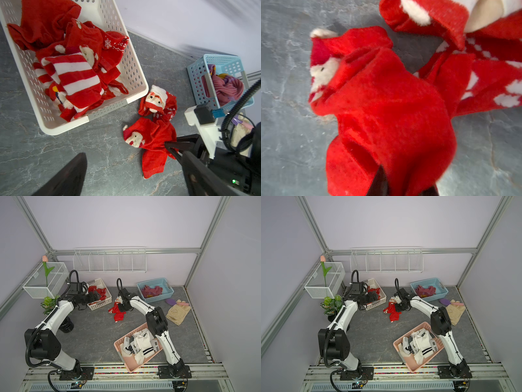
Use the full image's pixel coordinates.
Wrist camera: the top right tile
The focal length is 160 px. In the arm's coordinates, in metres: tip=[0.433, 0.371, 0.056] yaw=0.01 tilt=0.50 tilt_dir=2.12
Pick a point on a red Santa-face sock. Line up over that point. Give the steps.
Red Santa-face sock: pixel (515, 2)
Where the gripper would land: (413, 139)
Gap right in the image ~ 0.059 m
Gap up in the image ~ 0.086 m
Image right, in the arm's axes = (cos(yaw), sin(yaw)) = (cos(0.01), sin(0.01)) = (1.000, 0.010)
Image up, in the arm's axes = (-sin(yaw), cos(yaw)) = (-0.010, 1.000)
Move = gap right * image right + gap up * image up = 0.059 * (1.000, 0.010) + 0.086 * (-0.010, 1.000) = (0.058, 0.087) m
Goal = tip + move = (0.433, 0.371) + (0.058, 0.087) = (0.491, 0.458) m
Distance to move = sqrt(0.058**2 + 0.087**2) = 0.105 m
Lined up to begin with (within 0.02 m)? 0.105 >= 0.02, so no
